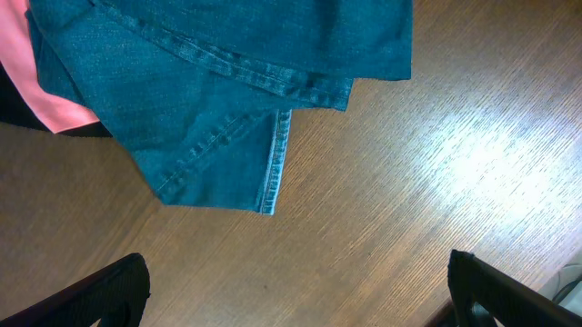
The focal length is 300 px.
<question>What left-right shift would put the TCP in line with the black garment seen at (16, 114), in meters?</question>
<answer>Left by 0.22 meters</answer>
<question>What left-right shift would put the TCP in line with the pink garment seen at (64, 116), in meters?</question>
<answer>Left by 0.18 meters</answer>
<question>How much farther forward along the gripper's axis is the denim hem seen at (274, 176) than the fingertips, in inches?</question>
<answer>Roughly 7 inches</answer>
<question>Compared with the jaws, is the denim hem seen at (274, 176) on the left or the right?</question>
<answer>Left</answer>
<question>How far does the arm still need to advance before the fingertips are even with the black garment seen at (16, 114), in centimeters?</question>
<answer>Roughly 16 centimeters</answer>
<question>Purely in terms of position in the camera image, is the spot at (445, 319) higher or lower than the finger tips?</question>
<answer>Lower</answer>
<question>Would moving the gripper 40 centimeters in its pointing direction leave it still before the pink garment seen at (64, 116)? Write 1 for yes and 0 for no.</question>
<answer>0</answer>
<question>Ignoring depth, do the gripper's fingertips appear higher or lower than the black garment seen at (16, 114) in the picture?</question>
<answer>Lower</answer>
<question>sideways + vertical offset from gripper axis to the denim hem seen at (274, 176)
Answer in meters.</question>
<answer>Left by 0.01 meters, down by 0.06 meters</answer>
